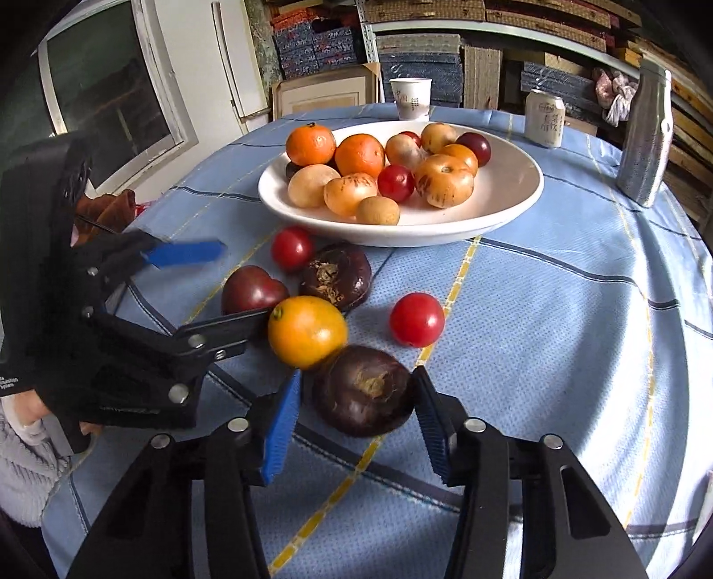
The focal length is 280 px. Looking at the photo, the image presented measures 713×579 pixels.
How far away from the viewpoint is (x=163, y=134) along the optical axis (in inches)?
35.76

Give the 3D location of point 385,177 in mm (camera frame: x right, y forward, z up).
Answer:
(20, 191, 95)

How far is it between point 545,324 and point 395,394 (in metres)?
0.099

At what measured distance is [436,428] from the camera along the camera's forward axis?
0.263ft

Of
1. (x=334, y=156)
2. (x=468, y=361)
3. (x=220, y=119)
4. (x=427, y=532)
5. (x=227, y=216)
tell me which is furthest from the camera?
(x=220, y=119)

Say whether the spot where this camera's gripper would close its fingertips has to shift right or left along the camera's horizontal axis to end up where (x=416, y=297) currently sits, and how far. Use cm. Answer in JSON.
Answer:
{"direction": "right", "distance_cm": 2.7}

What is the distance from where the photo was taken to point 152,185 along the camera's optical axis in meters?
0.913

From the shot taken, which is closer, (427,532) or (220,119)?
(427,532)

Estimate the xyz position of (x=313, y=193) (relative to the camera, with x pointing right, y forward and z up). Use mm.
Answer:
(-36, 202, 87)

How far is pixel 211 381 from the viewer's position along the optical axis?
142 mm

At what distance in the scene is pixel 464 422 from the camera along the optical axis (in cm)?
7.7

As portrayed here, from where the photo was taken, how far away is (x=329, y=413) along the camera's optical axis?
0.104 meters

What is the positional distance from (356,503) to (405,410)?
0.153ft

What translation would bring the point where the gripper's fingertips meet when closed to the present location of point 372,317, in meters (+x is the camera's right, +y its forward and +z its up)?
(0.007, 0.025, 0.029)

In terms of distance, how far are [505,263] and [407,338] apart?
9.3 cm

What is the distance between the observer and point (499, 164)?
0.226 metres

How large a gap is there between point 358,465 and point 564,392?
0.350ft

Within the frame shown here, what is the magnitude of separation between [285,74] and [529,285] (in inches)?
70.56

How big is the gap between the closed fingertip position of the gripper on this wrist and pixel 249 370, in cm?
6.4

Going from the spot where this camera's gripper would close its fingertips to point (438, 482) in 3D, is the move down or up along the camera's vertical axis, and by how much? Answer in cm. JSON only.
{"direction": "down", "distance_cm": 3.8}

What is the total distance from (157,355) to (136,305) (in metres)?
0.184

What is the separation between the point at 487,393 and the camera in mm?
116

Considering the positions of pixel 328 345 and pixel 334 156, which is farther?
pixel 334 156

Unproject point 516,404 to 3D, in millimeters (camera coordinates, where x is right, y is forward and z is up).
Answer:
(75, 109, -48)

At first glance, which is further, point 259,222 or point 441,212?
point 259,222

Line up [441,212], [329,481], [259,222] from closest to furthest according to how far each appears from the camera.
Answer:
[329,481], [441,212], [259,222]

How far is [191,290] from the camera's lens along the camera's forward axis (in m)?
0.198
